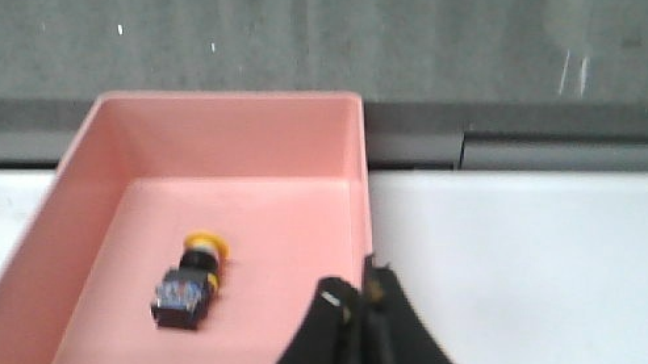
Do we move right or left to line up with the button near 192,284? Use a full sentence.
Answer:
The lateral correction needed for the button near 192,284 is to the left.
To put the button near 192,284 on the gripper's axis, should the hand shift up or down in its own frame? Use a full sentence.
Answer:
In the tool frame, pointing straight at the button near 192,284 requires the gripper to move down.
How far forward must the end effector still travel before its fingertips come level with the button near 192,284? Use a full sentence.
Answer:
The approach depth from the fingertips to the button near 192,284 is about 0.328 m.
